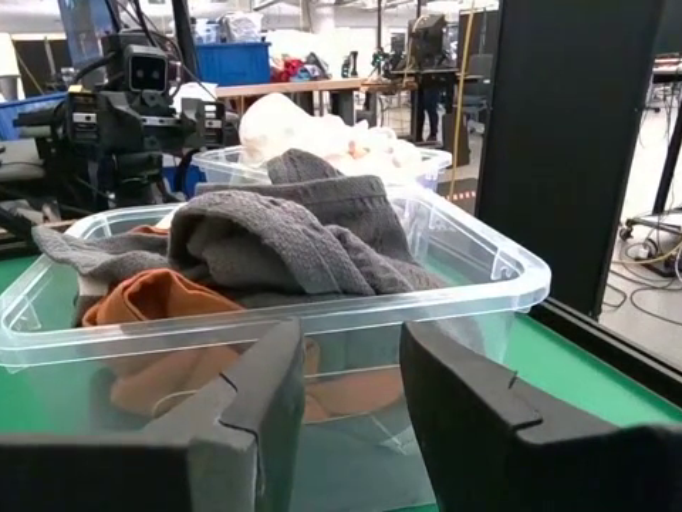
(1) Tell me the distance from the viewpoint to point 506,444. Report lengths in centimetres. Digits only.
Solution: 6.4
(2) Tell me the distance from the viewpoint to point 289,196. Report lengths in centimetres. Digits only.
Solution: 29.5
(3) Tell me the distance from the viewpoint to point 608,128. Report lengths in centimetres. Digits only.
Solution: 187.4
